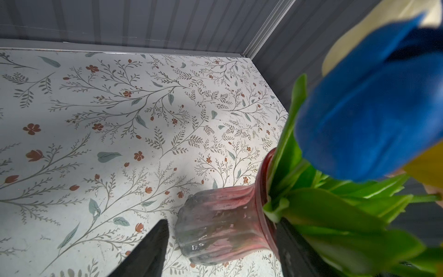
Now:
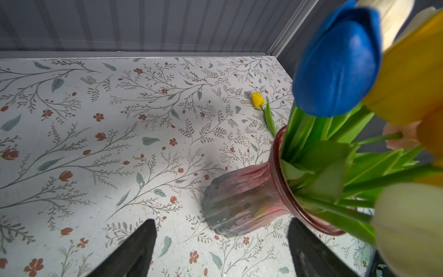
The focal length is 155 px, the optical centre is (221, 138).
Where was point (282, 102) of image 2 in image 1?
[258, 106]
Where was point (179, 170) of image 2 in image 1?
[147, 189]
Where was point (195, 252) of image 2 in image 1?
out of view
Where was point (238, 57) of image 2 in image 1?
[213, 57]
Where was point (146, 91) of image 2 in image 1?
[103, 93]
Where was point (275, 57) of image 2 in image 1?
[250, 59]
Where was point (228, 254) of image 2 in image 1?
out of view
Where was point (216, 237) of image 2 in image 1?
[192, 265]
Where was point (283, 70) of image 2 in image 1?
[258, 73]
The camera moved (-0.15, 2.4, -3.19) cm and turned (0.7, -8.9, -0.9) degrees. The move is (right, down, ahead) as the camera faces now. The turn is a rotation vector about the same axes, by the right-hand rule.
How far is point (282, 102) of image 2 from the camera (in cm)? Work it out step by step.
Same point in image 1: (258, 106)
Lens distortion: small
With the camera's turn undone = (258, 106) rotated by (-0.7, 8.9, 0.9) degrees = (285, 107)
Shift in y = 107 - 102 = 5 px, too small to triangulate
Depth by eye ≈ 56.4 cm
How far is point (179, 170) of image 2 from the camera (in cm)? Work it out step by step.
Same point in image 1: (147, 189)
Lens distortion: small
With the camera's turn undone = (147, 189) rotated by (-0.7, 8.9, 0.9) degrees = (174, 187)
Shift in y = 187 - 170 = 17 px
Pixels from centre = 187 - 138 = 49 px
Depth = (focal length · move down - pixels from centre · move ahead) / shift = (155 · 2.4 - 49 · (-3.19)) / 17 = (372 - (-156.31)) / 17 = 528.31 / 17 = 31.1 cm
